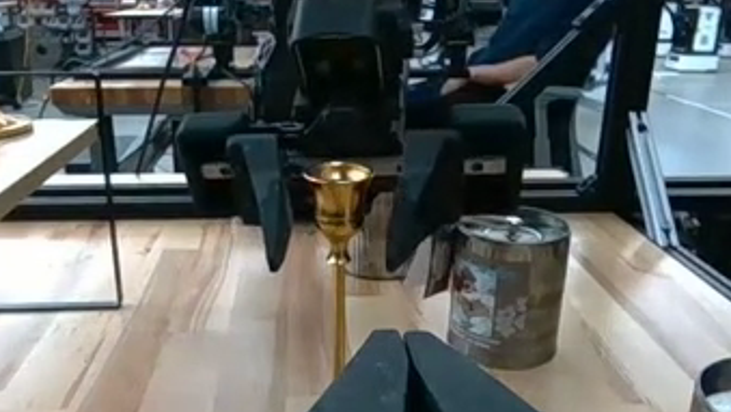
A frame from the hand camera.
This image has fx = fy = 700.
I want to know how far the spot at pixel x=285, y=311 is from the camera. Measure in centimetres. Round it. Looks like 55 centimetres.
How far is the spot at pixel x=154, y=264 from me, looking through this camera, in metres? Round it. Approximately 0.63 metres.
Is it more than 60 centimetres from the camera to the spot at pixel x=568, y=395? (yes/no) No.
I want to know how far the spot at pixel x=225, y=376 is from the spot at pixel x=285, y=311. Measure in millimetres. Straight line: 99 millimetres.
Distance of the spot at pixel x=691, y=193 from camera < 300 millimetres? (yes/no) No.
